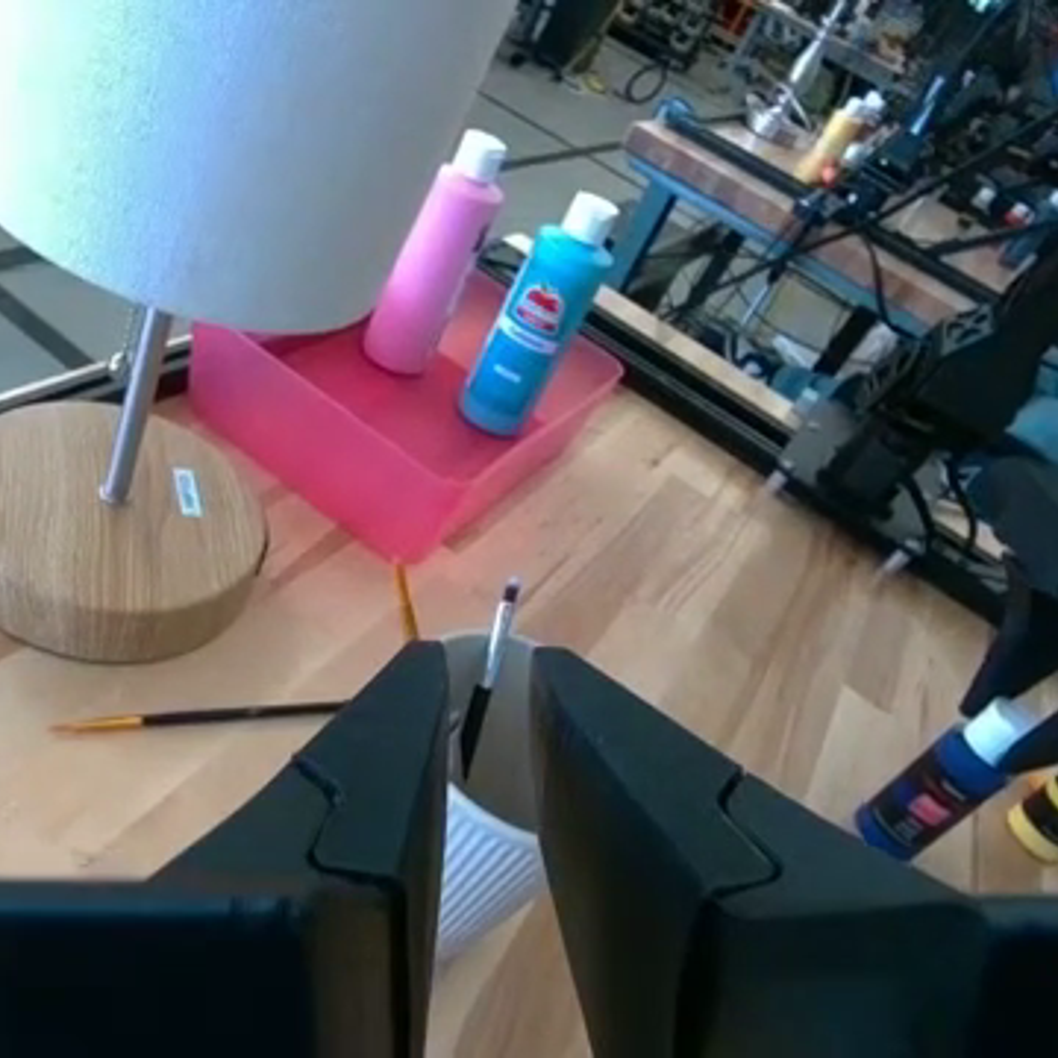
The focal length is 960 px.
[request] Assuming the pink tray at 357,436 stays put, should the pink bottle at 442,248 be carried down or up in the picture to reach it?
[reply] Down
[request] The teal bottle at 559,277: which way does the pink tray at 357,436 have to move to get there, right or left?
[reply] Right
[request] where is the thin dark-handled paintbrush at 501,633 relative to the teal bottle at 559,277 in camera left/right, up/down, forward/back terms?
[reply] Left: 6.5cm / down: 19.4cm / back: 26.2cm
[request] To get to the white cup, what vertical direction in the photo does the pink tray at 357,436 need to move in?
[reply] Down
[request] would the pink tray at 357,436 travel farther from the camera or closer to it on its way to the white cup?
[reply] Closer
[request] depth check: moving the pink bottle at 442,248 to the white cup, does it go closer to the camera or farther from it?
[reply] Closer
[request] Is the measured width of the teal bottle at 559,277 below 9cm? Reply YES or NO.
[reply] YES
